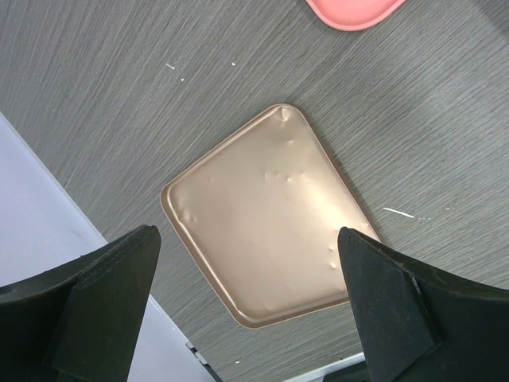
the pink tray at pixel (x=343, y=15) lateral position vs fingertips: right 0.068 m
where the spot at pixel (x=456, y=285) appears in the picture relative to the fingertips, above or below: below
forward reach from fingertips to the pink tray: 0.157 m
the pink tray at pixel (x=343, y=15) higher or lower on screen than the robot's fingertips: higher
